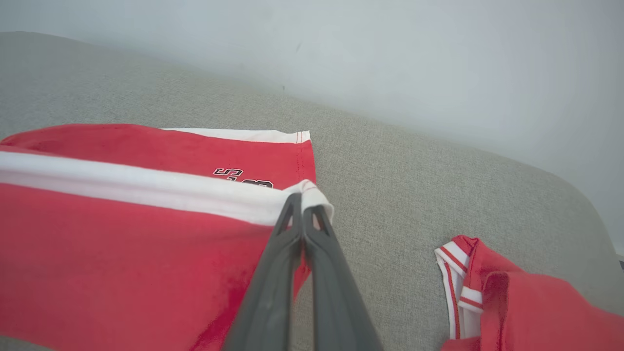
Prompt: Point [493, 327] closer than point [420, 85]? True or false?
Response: true

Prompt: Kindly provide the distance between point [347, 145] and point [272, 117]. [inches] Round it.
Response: 4

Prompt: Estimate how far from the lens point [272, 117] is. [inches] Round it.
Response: 12

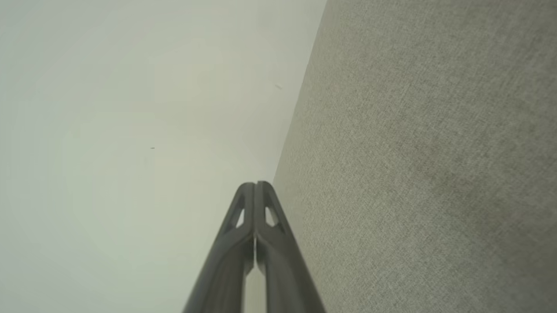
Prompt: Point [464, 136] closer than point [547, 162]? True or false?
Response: false

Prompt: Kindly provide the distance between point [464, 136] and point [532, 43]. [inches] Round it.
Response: 2

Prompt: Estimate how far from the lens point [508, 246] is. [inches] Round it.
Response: 5

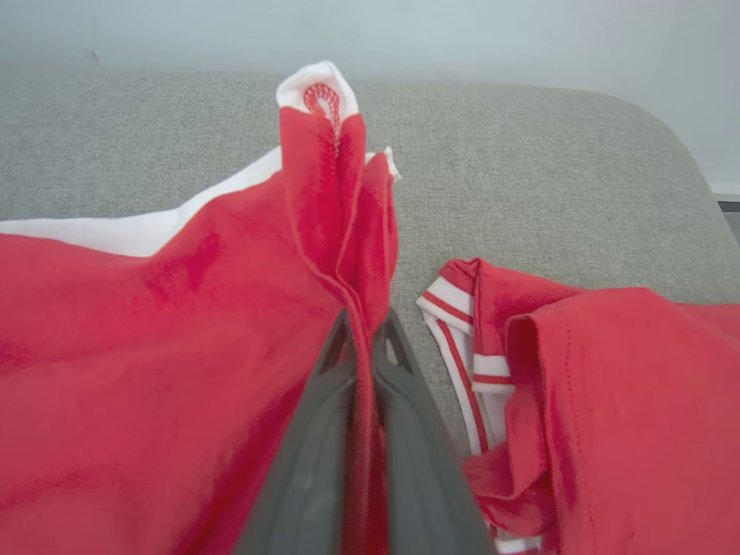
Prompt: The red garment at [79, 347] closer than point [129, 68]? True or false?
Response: true

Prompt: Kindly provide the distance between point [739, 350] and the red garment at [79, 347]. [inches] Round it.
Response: 11

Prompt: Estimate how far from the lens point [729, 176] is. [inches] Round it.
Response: 23

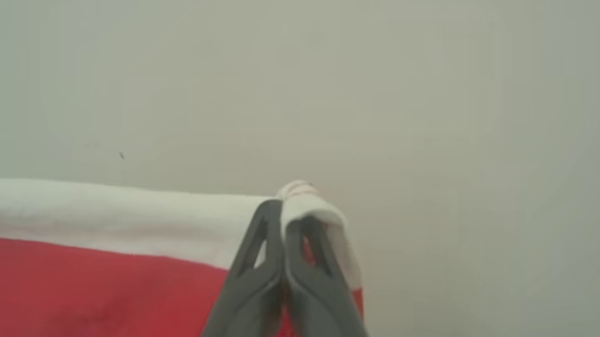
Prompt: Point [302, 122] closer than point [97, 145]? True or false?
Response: true

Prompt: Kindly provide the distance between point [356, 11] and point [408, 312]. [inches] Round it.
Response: 13

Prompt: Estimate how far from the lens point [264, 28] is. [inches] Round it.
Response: 16

